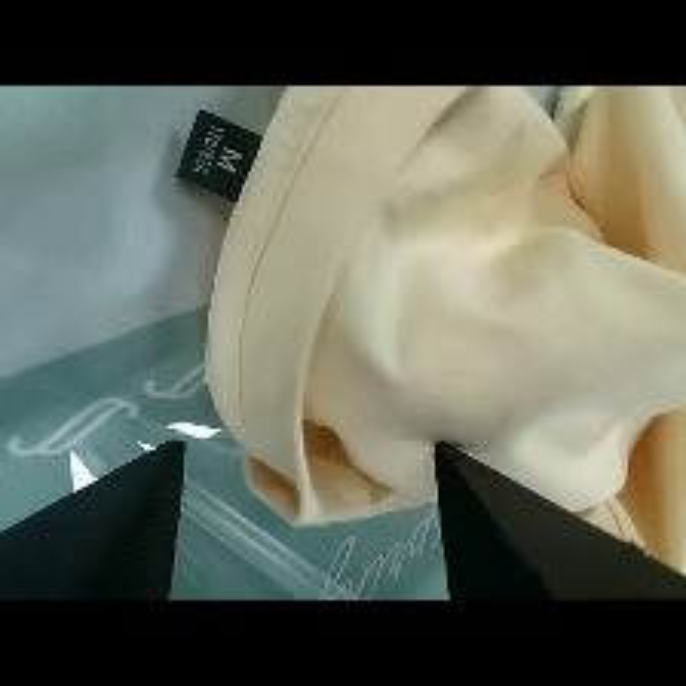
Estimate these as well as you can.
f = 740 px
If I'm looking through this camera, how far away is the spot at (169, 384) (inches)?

7.3

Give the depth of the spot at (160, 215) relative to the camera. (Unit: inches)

6.7

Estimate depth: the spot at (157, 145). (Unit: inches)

6.5

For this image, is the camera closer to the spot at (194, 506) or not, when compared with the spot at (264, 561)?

Yes.

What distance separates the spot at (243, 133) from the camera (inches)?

6.8

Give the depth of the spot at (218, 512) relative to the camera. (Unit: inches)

8.4

